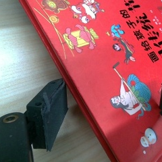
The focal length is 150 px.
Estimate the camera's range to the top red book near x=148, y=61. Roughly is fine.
I'd estimate 13 centimetres.
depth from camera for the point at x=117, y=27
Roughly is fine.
The camera is 13 centimetres from the point at x=117, y=27.
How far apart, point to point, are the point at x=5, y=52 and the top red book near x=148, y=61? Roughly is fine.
roughly 12 centimetres
